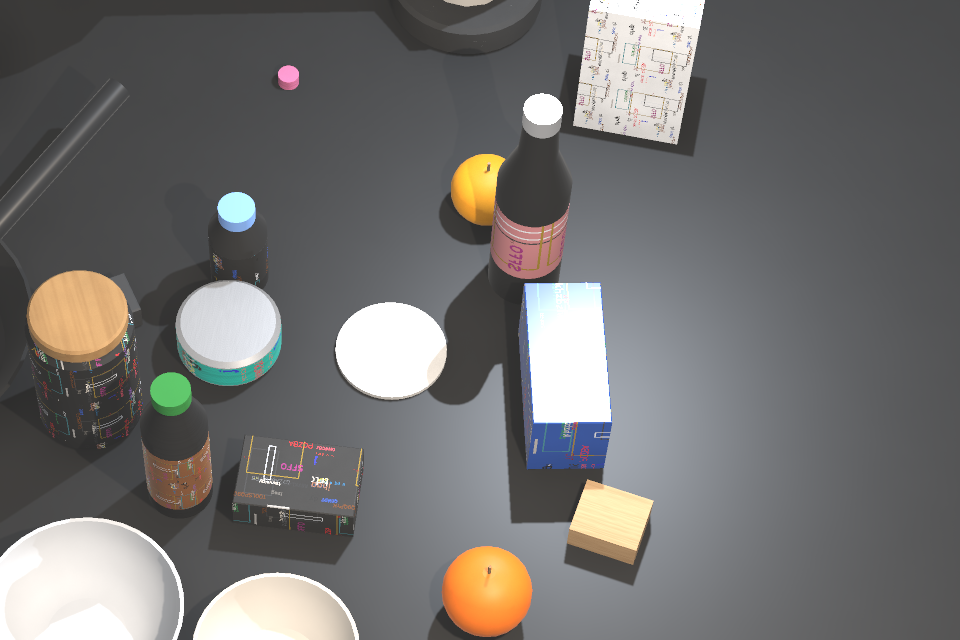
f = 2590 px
### How far into the scene is the bottle at (176, 448), counting from the camera? Roughly is fine.
That's 1.9 metres.

### The spot at (18, 219): less than 4.4 metres from camera?
yes

### In three-dimensional space, how far apart are the bottle at (176, 448) and the jar at (84, 359)? Roughly is fine.
Best guess: 0.1 metres.

### How much distance lies between the spot at (289, 67) and the spot at (18, 219), point to point? Roughly is fine.
About 0.3 metres apart.

### The jar at (84, 359) is how far from the camera? Roughly is fine.
Maybe 1.9 metres.

